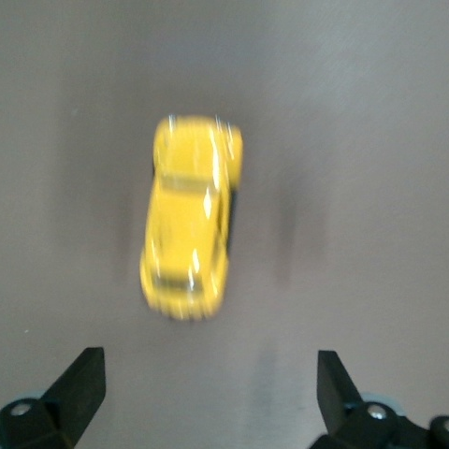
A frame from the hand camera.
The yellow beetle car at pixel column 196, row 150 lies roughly 9.4 centimeters from the fingertips.
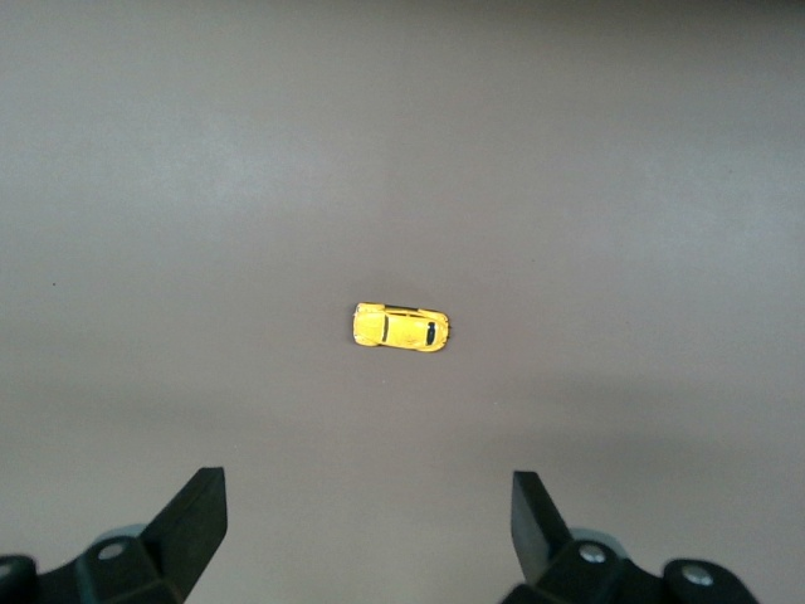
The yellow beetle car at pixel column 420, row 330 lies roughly 36.3 centimeters from the fingertips.
